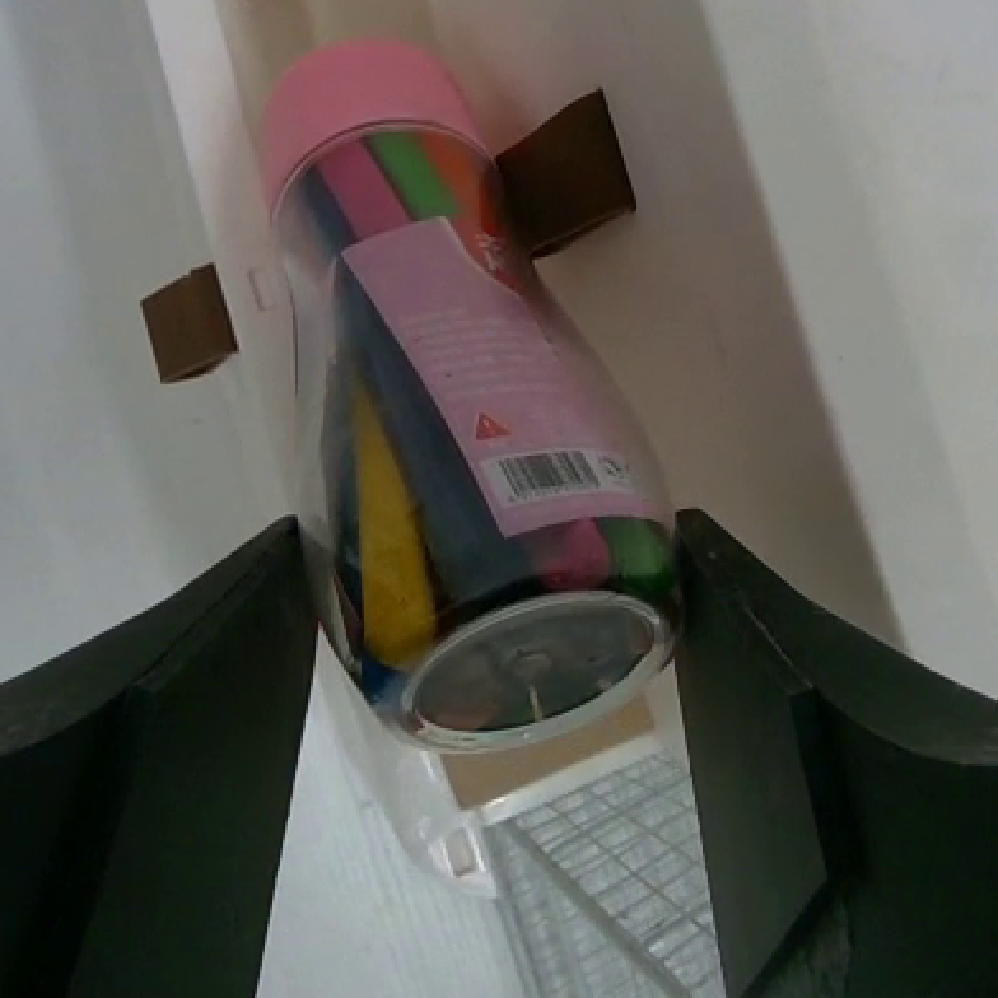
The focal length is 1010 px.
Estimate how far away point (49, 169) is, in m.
0.333
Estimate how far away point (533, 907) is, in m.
0.370
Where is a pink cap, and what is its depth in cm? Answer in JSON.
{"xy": [350, 85], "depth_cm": 16.7}
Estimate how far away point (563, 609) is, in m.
0.113
